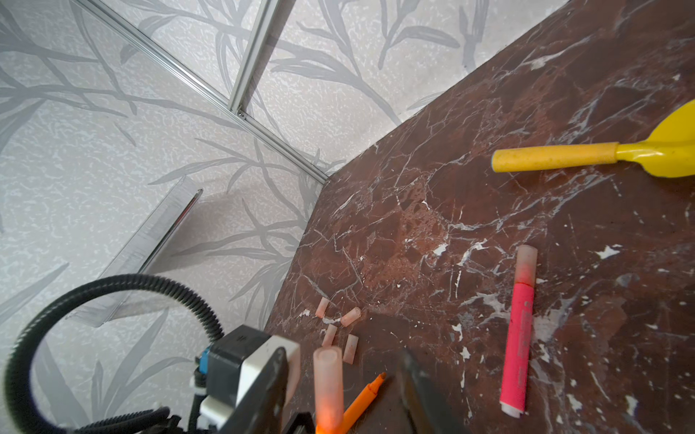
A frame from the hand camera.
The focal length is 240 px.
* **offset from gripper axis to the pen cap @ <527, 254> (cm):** right: 18, down: 4
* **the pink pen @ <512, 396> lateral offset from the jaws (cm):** right: 14
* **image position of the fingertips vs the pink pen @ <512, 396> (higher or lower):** higher
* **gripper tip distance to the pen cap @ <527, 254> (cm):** 23
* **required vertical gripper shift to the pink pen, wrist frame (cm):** down: 11
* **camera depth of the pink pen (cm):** 19
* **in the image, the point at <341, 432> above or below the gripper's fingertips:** below
